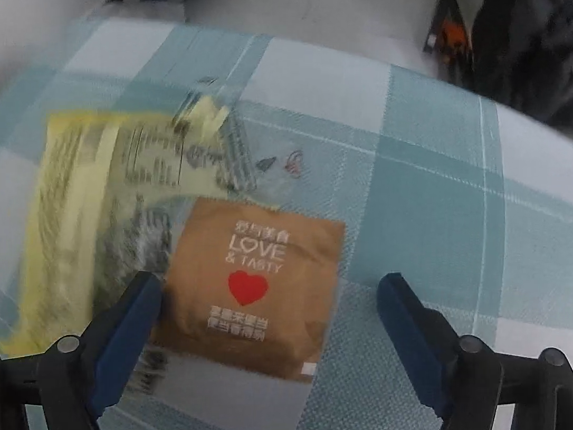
What width must the gripper clear to close on the brown packet? Maybe 53mm.
